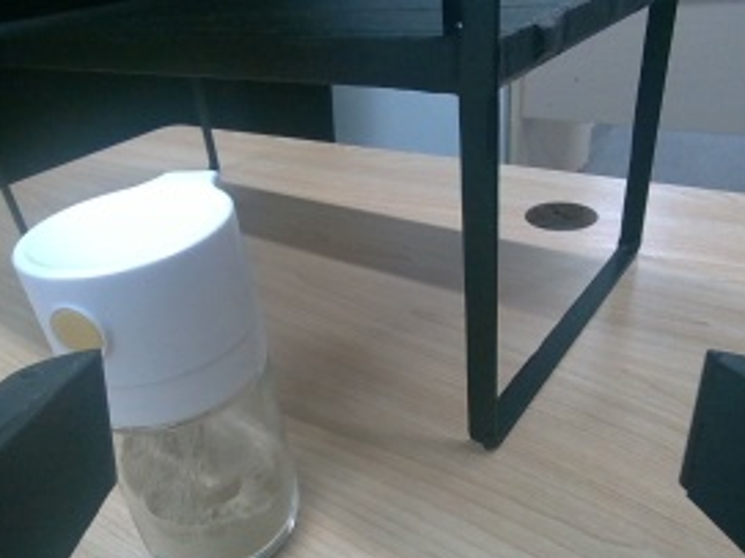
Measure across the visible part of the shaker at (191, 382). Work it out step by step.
Physical span ~ 14.8 cm
Endpoints: (105, 196), (272, 554)
Span in the image = sqrt((272 - 105)**2 + (554 - 196)**2) = 395 px
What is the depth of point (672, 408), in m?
0.293
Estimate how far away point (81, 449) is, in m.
0.084
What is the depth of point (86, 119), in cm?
102.4
